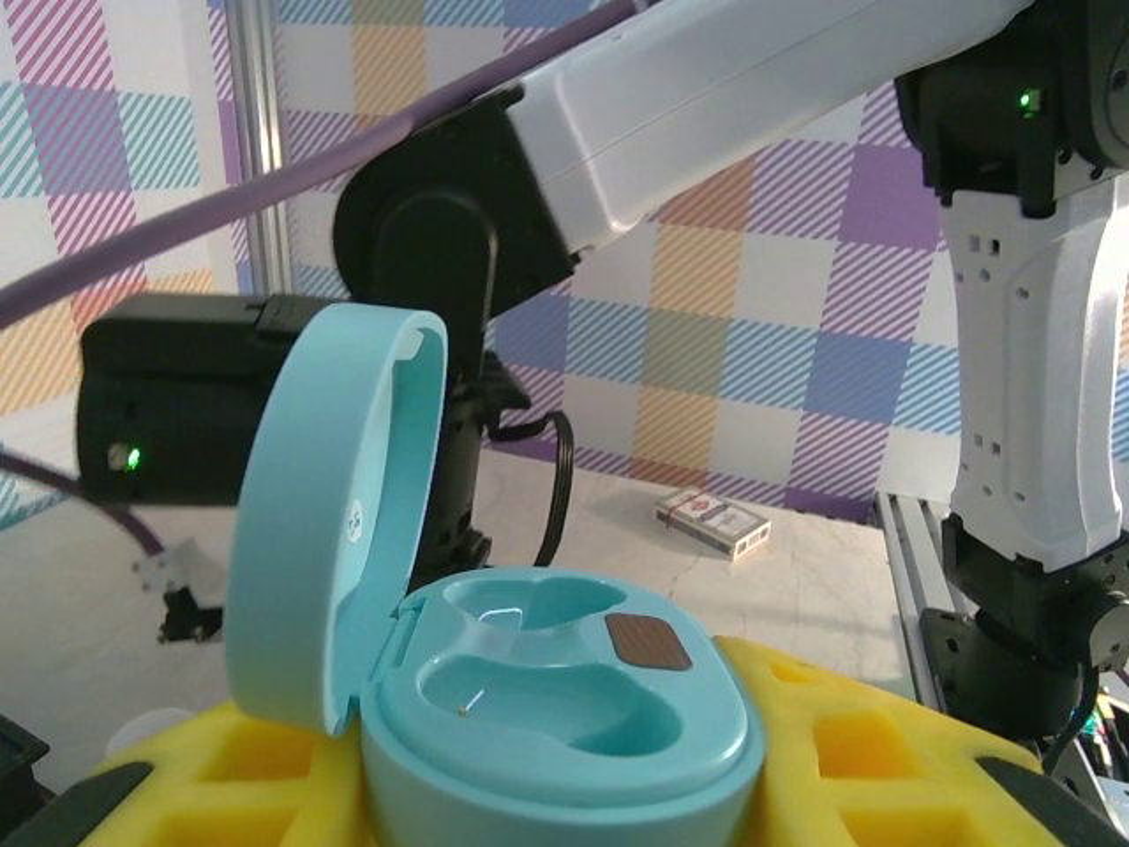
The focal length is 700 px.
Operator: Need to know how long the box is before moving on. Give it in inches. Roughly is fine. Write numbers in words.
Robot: four inches
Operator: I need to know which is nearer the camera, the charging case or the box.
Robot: the charging case
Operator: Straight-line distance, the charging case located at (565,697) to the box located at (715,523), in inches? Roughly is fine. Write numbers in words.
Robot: twenty-two inches
